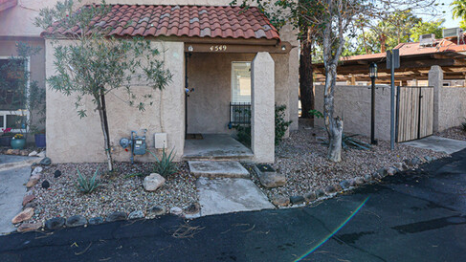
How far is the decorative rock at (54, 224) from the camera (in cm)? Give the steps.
Edge pixels: (44, 226), (65, 221)
Actual size ≈ 33.9 cm
Size in pixels = √((65 - 44)² + (226 - 221)²) = 22 px
Focal length ≈ 290 px
Depth = focal length × actual size / size in pixels = 290 × 33.9 / 22 = 446.9 cm
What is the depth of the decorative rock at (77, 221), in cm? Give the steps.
Edge pixels: (65, 222), (86, 220)
Actual size ≈ 33.2 cm
Size in pixels = √((86 - 65)² + (222 - 220)²) = 21 px
Depth = focal length × actual size / size in pixels = 290 × 33.2 / 21 = 458.5 cm
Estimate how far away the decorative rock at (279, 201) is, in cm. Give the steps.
Edge pixels: (270, 201), (289, 199)
Actual size ≈ 34.4 cm
Size in pixels = √((289 - 270)² + (201 - 199)²) = 19 px
Depth = focal length × actual size / size in pixels = 290 × 34.4 / 19 = 525.1 cm
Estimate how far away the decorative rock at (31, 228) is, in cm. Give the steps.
Edge pixels: (17, 228), (42, 226)
Actual size ≈ 38.4 cm
Size in pixels = √((42 - 17)² + (228 - 226)²) = 25 px
Depth = focal length × actual size / size in pixels = 290 × 38.4 / 25 = 445.4 cm
